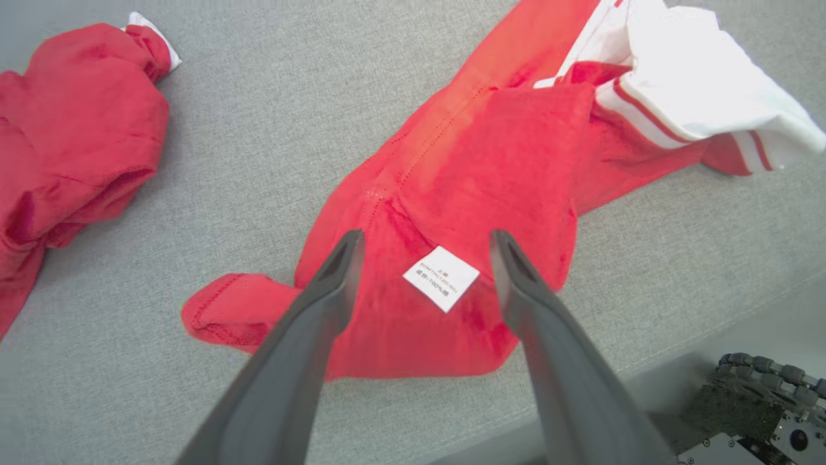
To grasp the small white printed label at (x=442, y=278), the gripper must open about 2.6 cm.
